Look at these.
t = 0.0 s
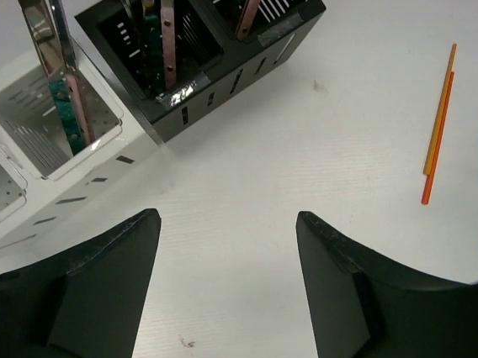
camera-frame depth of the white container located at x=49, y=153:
0.306 meters.
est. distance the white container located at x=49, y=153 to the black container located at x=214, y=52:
0.180 meters.
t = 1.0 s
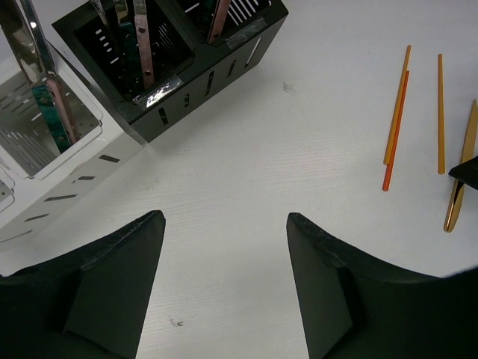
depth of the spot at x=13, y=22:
0.208 meters.
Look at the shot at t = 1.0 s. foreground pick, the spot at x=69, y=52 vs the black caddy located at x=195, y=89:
The black caddy located at x=195, y=89.
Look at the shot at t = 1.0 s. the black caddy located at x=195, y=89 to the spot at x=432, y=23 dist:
0.407 meters.
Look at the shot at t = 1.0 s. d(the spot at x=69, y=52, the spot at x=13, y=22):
0.178 meters.
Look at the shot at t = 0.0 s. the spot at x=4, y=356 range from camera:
0.059 meters.
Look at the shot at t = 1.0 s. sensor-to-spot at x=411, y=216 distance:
0.440 meters.
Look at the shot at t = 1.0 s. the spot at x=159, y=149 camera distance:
0.383 meters.
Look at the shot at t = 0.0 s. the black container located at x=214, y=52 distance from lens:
0.296 meters.
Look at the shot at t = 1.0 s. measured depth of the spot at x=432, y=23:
0.448 meters.
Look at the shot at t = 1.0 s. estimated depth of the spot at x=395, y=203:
0.436 meters.
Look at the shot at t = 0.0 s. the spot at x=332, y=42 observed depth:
0.424 meters.
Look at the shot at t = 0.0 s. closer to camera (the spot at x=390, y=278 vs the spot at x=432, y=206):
The spot at x=390, y=278.
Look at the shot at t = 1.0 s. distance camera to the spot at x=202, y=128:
0.392 meters.
